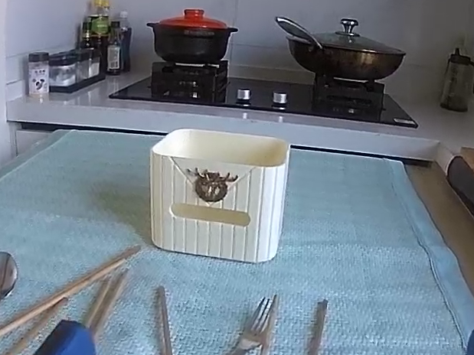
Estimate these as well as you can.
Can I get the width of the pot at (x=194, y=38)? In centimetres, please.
21.0 cm.
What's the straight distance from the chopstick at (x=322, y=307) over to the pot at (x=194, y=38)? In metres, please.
0.903 m.
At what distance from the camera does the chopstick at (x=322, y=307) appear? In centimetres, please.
49.9 cm.
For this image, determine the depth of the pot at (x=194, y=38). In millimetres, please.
1185 mm.
